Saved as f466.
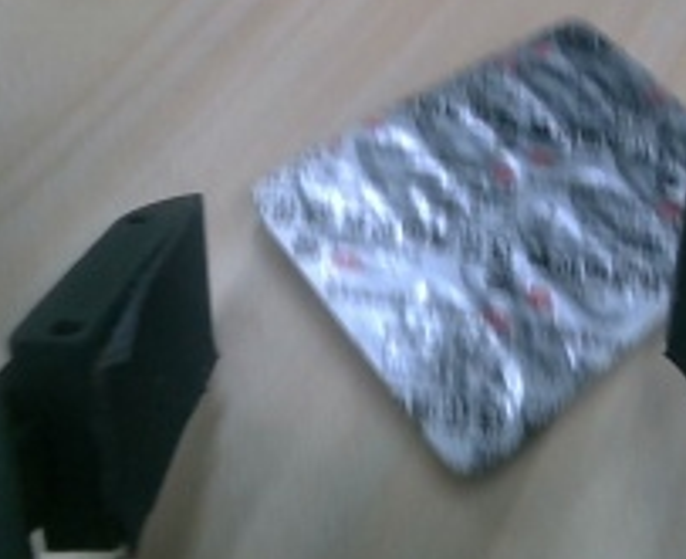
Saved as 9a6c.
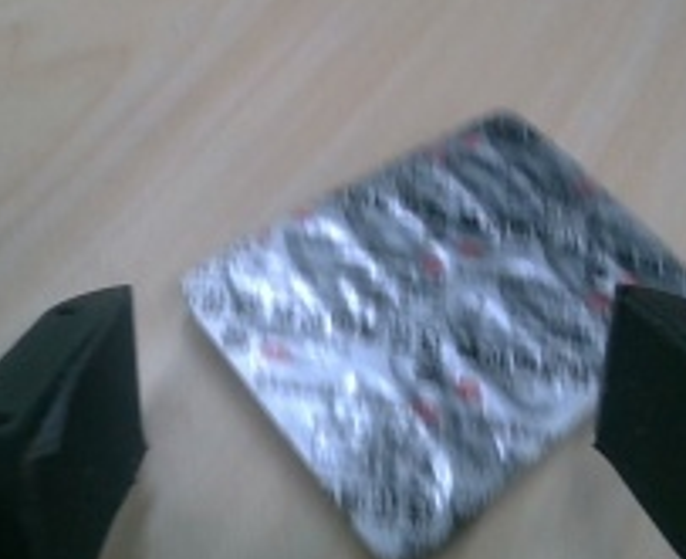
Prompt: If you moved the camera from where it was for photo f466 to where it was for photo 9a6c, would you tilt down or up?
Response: Up.

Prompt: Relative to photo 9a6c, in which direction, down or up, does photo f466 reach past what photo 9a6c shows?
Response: Down.

